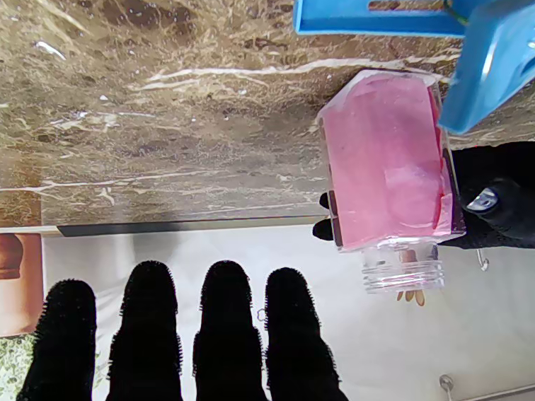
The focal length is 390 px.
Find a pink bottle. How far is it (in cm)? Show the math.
Pixel: (395, 211)
Edges: (371, 70), (410, 289)
Apparent size = sqrt((410 - 371)^2 + (289 - 70)^2) = 222 px
Physical size ≈ 13.4 cm
Depth = focal length * physical size / apparent size = 390 * 13.4 / 222 = 23.5 cm
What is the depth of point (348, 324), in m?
0.749
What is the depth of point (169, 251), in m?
0.685
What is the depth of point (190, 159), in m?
0.349
